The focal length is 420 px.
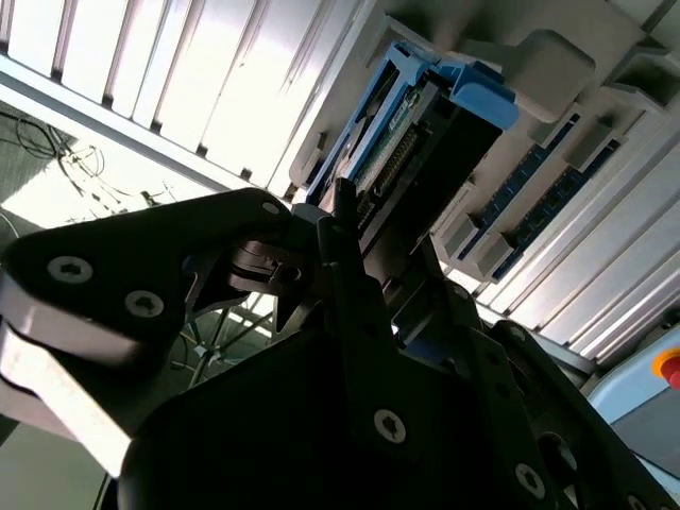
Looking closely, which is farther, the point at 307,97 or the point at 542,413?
the point at 307,97

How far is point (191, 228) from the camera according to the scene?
0.091m

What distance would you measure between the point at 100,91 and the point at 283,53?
147 mm

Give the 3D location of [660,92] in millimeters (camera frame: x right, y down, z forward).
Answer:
(215, -107, 278)

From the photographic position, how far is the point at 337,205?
13.3 centimetres

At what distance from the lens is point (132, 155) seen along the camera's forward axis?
34.7 cm

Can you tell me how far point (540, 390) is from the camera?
11.0 centimetres

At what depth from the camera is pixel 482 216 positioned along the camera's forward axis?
0.347 meters

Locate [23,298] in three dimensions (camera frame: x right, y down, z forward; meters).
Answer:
(-0.047, 0.007, 0.062)

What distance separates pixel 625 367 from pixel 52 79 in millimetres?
558

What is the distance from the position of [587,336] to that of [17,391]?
46.8cm

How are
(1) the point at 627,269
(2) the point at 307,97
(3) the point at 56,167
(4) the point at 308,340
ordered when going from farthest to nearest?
(3) the point at 56,167 > (1) the point at 627,269 > (2) the point at 307,97 > (4) the point at 308,340

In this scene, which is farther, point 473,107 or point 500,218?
point 500,218

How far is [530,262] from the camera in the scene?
1.262 feet

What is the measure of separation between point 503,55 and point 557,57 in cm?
3.3

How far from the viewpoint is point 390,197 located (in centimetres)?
12.7

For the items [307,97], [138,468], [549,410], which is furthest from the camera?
[307,97]

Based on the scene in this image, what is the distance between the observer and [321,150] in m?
0.331

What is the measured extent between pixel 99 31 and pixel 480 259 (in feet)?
1.149

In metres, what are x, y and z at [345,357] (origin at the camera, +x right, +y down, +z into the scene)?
(0.001, 0.019, 0.075)

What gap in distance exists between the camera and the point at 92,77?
0.318m

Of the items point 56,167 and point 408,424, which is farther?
point 56,167

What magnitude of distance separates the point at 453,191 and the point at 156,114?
11.42 inches
